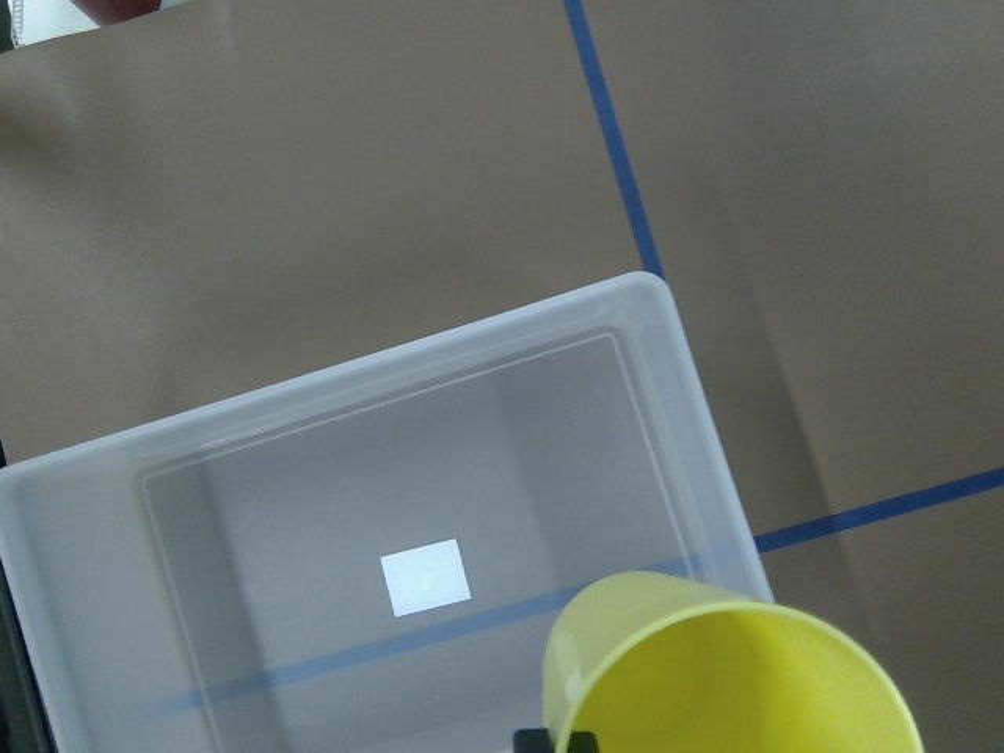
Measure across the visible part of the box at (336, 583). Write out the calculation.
Real size ≈ 31.9 cm
Edge pixels: (39, 676), (725, 462)
Apparent size = √((725 − 39)² + (676 − 462)²) = 719 px
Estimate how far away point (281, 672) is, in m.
0.42
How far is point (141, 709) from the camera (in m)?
0.39
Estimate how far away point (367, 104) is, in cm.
43.1
